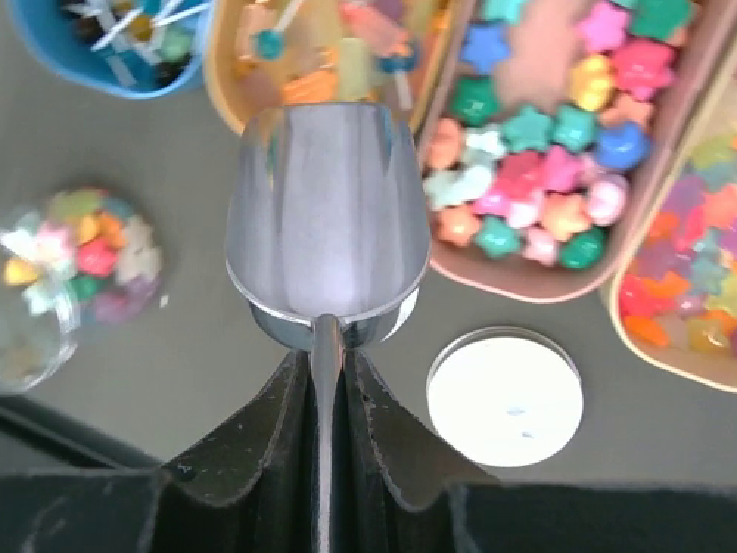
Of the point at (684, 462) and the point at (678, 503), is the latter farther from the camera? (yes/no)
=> no
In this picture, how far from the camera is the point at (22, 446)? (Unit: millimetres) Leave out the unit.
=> 412
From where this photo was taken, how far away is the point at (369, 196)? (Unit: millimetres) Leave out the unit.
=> 149
